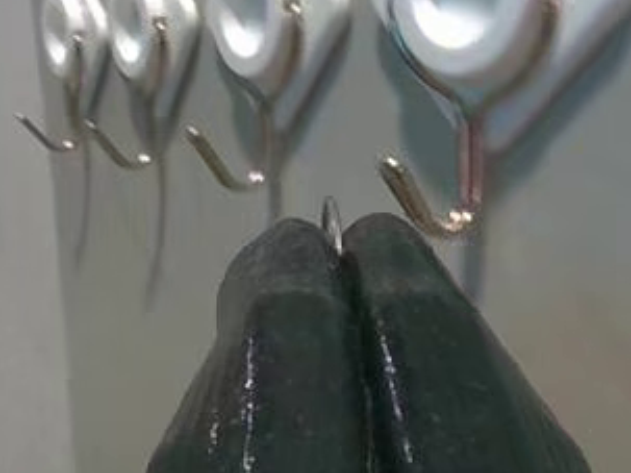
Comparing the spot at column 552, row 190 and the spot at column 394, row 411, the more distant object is the spot at column 552, row 190.
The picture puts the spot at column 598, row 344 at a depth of 119 mm.
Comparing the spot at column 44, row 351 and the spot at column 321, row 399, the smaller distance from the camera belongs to the spot at column 321, row 399.
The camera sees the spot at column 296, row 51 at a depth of 167 mm.
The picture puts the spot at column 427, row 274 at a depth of 84 mm.
